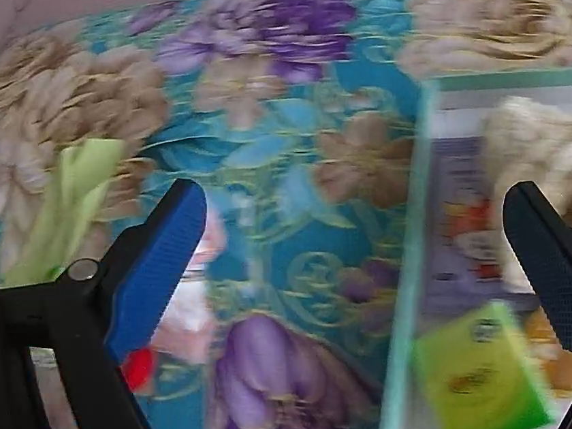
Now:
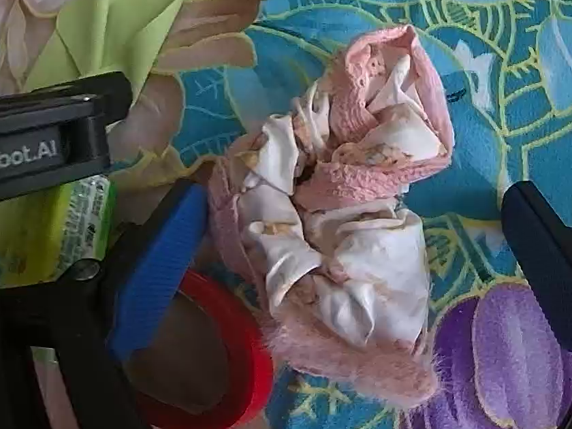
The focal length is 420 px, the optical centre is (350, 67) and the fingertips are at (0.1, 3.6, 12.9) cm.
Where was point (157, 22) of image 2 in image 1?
[94, 193]
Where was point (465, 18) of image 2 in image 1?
[242, 177]
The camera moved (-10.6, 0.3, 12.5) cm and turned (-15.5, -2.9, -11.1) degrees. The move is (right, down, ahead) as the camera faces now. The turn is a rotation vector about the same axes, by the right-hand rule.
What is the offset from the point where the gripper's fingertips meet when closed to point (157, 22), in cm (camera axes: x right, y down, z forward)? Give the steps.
Same point in image 1: (94, 193)
Lens distortion: too large to triangulate
Depth by eye: about 15.7 cm
Right of the camera: about -7.8 cm
Down from the camera: about -1.8 cm
From the fingertips = (right, down, depth) - fingertips = (-7.8, -1.8, 15.7) - (0.1, 3.6, 12.9) = (-7.9, -5.4, 2.8) cm
Would closing now pinch that exact spot? no
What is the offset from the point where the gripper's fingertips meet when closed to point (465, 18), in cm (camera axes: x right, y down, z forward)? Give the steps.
Same point in image 1: (242, 177)
Lens distortion: small
With the camera's turn undone = (242, 177) rotated by (15.5, 2.9, 11.1) degrees = (259, 41)
Shift in x = 259 - 465 = -206 px
Pixels from centre = 259 - 350 = -91 px
Depth = (focal length * move right - pixels from centre * move ahead) / shift = (420 * (-10.6) - (-91) * 12.5) / (-206) = (-4452 - (-1137.5)) / (-206) = -3314.5 / (-206) = 16.1 cm
Right of the camera: about 4.6 cm
Down from the camera: about -1.9 cm
From the fingertips = (right, down, depth) - fingertips = (4.6, -1.9, 16.1) - (0.1, 3.6, 12.9) = (4.5, -5.5, 3.2) cm
Would closing now pinch that exact spot? no
